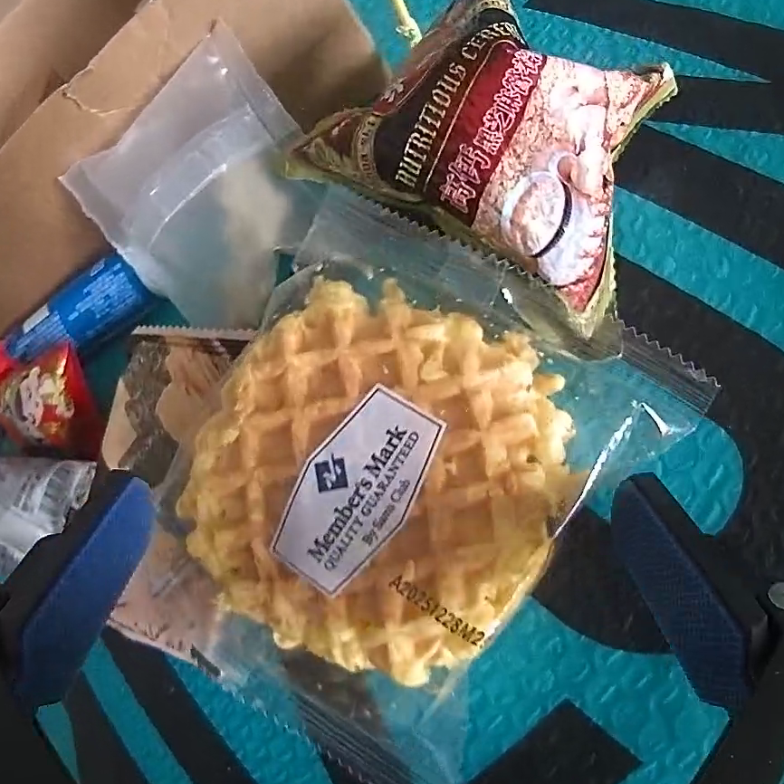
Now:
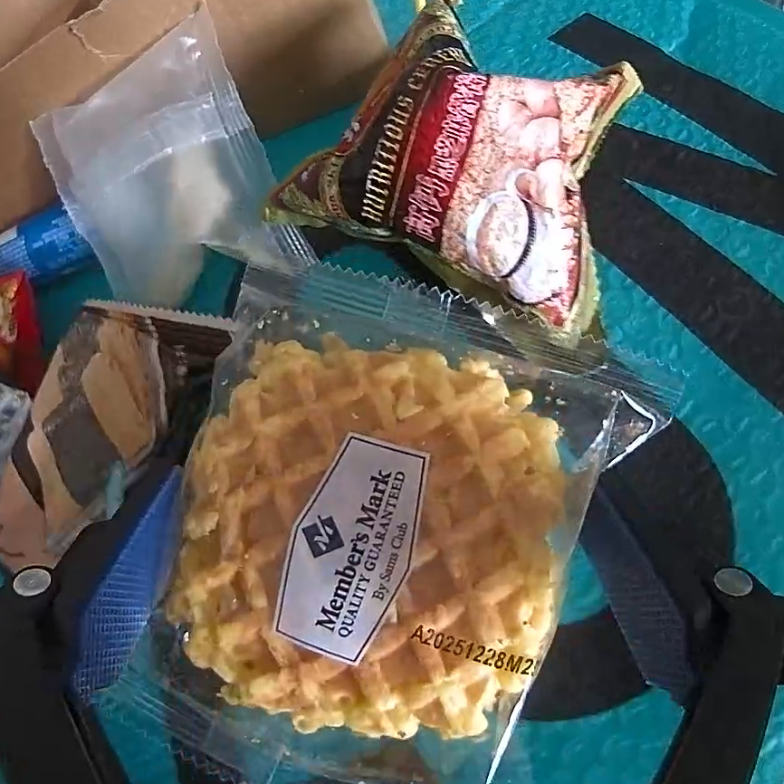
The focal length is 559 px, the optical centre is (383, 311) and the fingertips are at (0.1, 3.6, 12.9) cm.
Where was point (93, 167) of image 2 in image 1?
[144, 202]
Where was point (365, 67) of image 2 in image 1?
[359, 69]
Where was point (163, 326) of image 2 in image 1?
[233, 346]
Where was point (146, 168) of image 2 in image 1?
[203, 189]
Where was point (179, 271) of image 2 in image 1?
[255, 283]
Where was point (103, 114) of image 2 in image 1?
[140, 149]
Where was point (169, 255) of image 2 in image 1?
[242, 269]
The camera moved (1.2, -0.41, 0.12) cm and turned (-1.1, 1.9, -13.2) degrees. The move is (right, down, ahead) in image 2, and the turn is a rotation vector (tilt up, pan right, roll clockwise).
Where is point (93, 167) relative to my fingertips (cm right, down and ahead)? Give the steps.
Match in image 1: (144, 202)
Lens distortion: too large to triangulate
Depth ≈ 15.4 cm
Right of the camera ≈ -9.1 cm
Down from the camera ≈ -4.5 cm
From the fingertips = (right, down, depth) − fingertips = (-9.1, -4.5, 15.4) − (0.1, 3.6, 12.9) = (-9.2, -8.1, 2.5) cm
Between the fingers? no
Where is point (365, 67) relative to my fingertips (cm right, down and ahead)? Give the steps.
Match in image 1: (359, 69)
Lens distortion: too large to triangulate
Depth ≈ 19.1 cm
Right of the camera ≈ -0.7 cm
Down from the camera ≈ -8.9 cm
From the fingertips = (right, down, depth) − fingertips = (-0.7, -8.9, 19.1) − (0.1, 3.6, 12.9) = (-0.8, -12.5, 6.2) cm
Between the fingers? no
